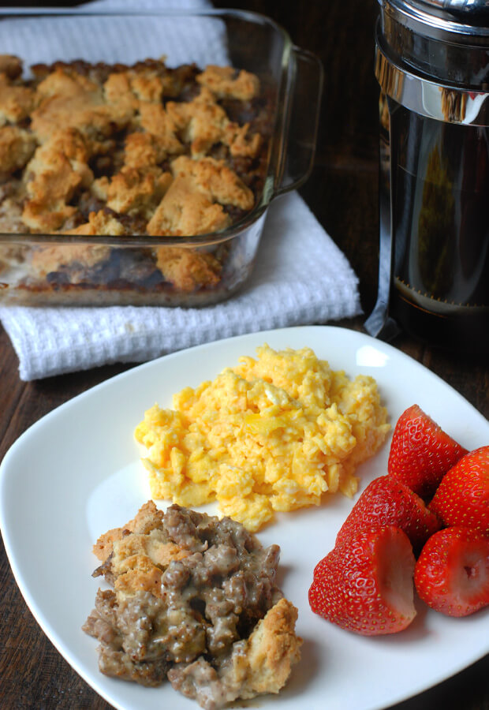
the scrambled egg long side = 11.3 cm
the strawberry located at (x=367, y=583) grip opening = 4.3 cm
